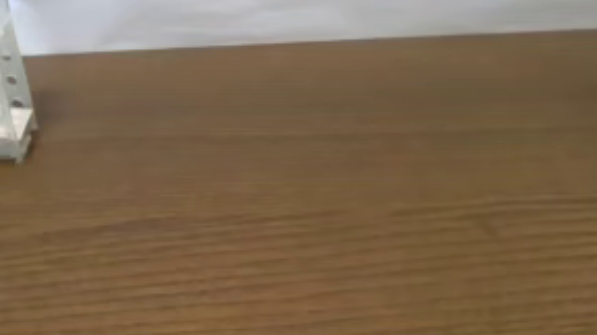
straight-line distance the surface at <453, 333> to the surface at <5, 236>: 0.26 m
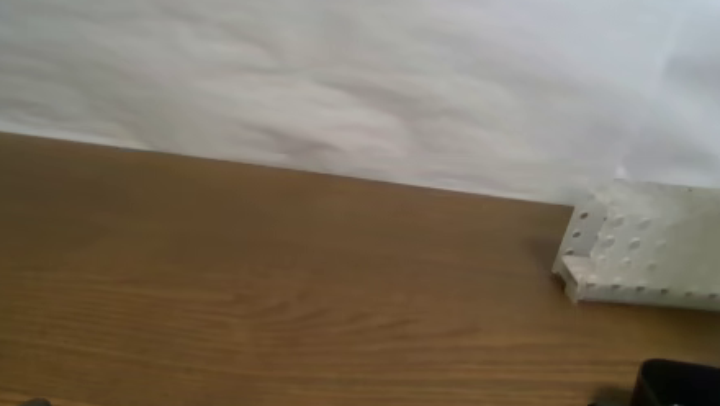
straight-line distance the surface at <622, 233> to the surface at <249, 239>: 0.32 m
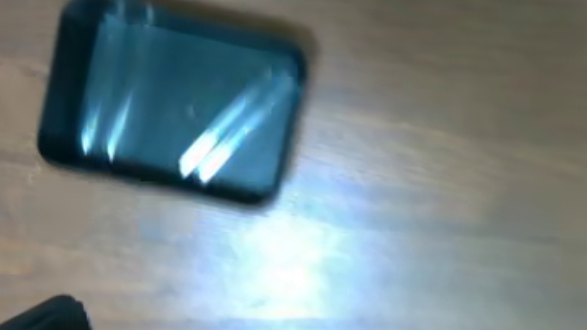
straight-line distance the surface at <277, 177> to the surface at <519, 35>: 0.23 m
